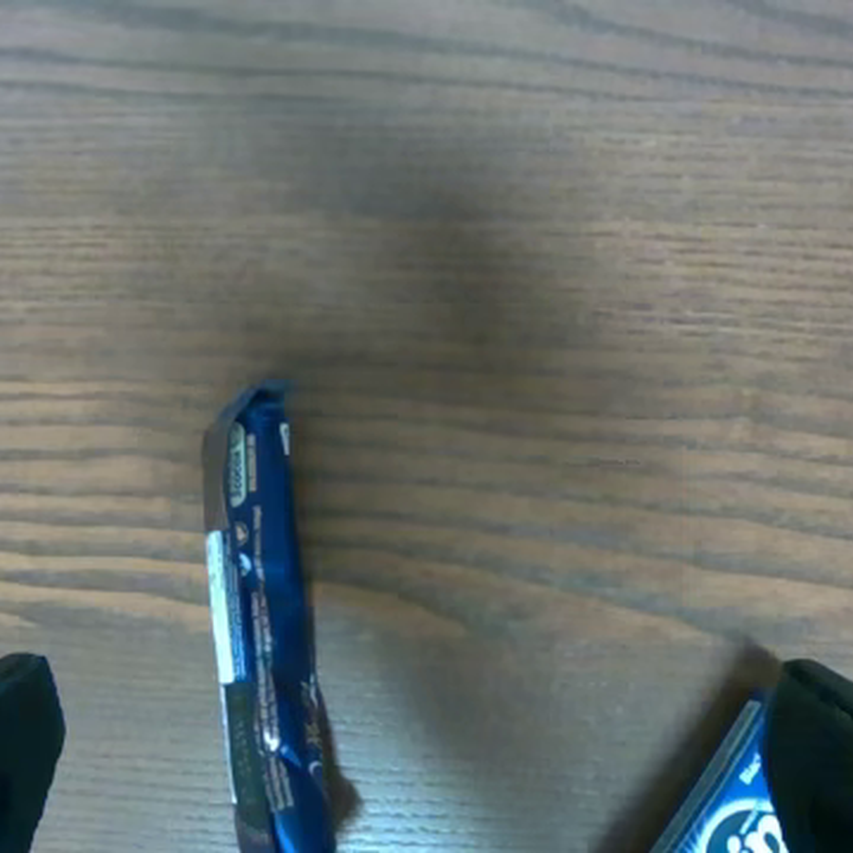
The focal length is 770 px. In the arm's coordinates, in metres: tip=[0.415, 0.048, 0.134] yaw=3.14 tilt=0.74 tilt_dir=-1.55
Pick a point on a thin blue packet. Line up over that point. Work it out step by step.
Thin blue packet: at (259, 595)
Going straight down, the gripper lands at: (408, 673)
Error right in the picture ≈ -0.041 m
Error up in the picture ≈ 0.020 m
Picture right, in the arm's axes = (cos(yaw), sin(yaw)) = (cos(3.14), sin(3.14)) = (-1.000, 0.002)
Picture up, in the arm's axes = (-sin(yaw), cos(yaw)) = (-0.002, -1.000)
Move = error right · picture right + error up · picture up = -0.041 · (-1.000, 0.002) + 0.020 · (-0.002, -1.000) = (0.041, -0.020) m
Goal = tip + move = (0.415, 0.048) + (0.041, -0.020) = (0.456, 0.028) m
Distance to move = √(0.041² + (-0.020)²) = 0.046 m
Lined up before the move (within 0.02 m)? 0.046 ≥ 0.02, so no
